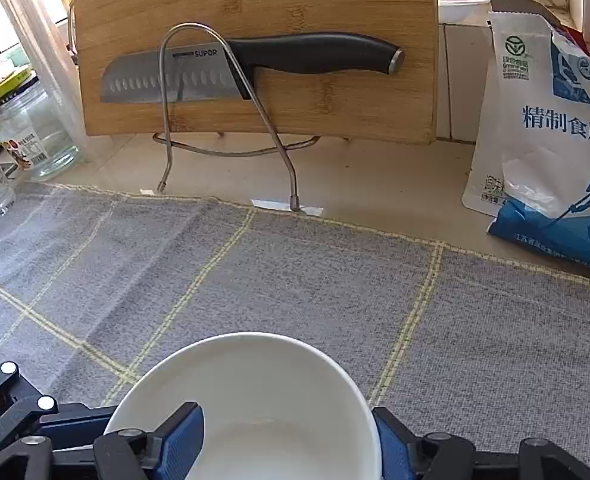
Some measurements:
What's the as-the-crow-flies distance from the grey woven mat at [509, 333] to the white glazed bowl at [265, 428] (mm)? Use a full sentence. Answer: The segment joining the grey woven mat at [509, 333] and the white glazed bowl at [265, 428] has a length of 147 millimetres.
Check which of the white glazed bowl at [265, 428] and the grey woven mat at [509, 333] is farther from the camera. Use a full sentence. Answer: Of the two, the white glazed bowl at [265, 428] and the grey woven mat at [509, 333], the farther is the grey woven mat.
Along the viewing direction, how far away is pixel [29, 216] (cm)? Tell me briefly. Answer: From the lens, pixel [29, 216] is about 46.6 centimetres away.
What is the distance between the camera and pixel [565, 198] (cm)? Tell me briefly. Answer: In camera coordinates, pixel [565, 198] has a depth of 23.0 centimetres.
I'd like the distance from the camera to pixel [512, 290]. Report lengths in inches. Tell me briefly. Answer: The z-distance from the camera to pixel [512, 290] is 9.5 inches.
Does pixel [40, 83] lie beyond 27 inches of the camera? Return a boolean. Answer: false
